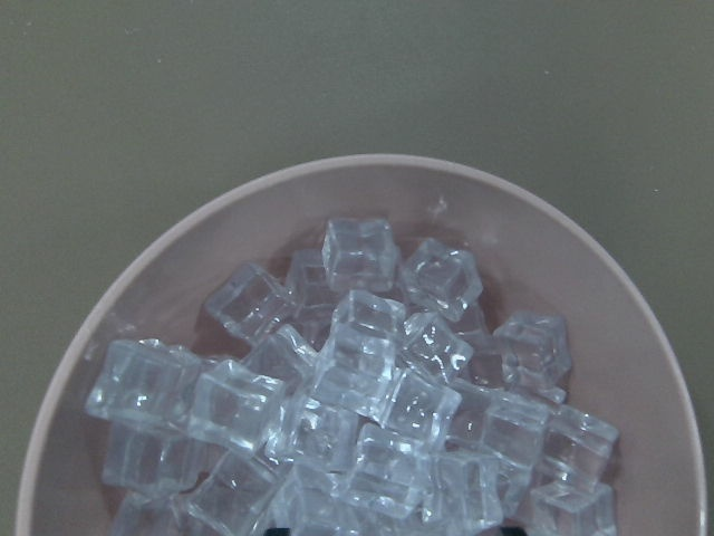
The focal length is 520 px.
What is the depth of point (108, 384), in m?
0.150
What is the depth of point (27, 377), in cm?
21.7
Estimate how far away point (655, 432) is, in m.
0.182
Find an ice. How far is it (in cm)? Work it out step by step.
Location: (360, 251)
Edge pixels: (322, 254), (398, 256)
Size in the image = sqrt((398 - 322)**2 + (256 - 254)**2) = 76 px
True size ~ 2.9 cm
Distance from the camera = focal length * true size / size in the image = 520 * 2.9 / 76 = 19.8 cm
